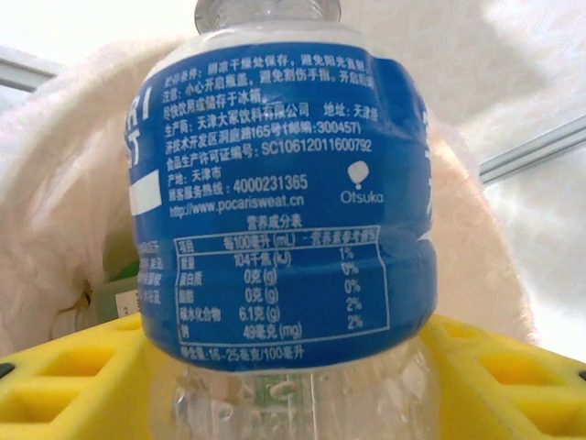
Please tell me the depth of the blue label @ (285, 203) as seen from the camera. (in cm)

Measured from the camera, the blue label @ (285, 203) is 6.1 cm away.

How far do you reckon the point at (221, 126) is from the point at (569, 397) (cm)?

Measured point to point, the point at (221, 126) and the point at (569, 397) are 7.3 cm apart.

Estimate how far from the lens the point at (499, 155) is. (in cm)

Seen from the camera, the point at (499, 155) lies at a depth of 65.5 cm.

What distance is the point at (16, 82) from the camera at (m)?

The range from the camera to the point at (16, 82) is 0.380 m.

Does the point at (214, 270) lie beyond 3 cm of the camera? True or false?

True

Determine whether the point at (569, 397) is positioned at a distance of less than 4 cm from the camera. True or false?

False

